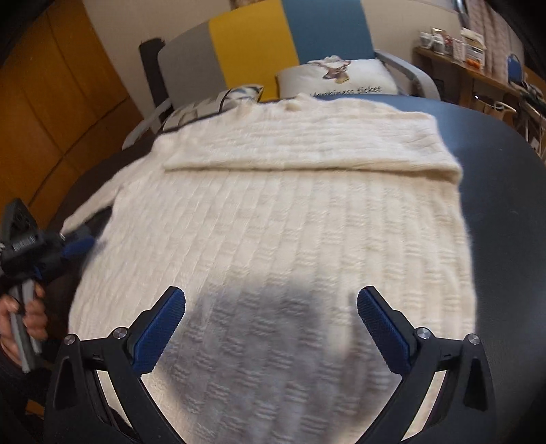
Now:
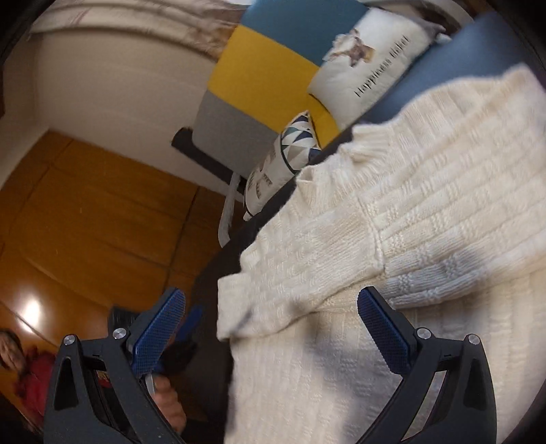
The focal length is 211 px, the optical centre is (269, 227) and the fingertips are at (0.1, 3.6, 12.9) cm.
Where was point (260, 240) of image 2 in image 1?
[181, 133]
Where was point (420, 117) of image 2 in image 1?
[344, 105]
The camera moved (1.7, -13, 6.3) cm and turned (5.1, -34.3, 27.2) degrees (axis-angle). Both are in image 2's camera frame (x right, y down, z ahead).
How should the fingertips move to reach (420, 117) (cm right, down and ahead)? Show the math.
Match in image 1: (344, 105)
Lens distortion: too large to triangulate
Depth ≈ 13.9 cm
Right of the camera ≈ 14.3 cm
Down from the camera ≈ -10.4 cm
From the fingertips = (right, down, depth) − fingertips = (14.3, -10.4, 13.9) − (0.1, 3.6, 12.9) = (14.2, -14.0, 1.0) cm
Between the fingers? no
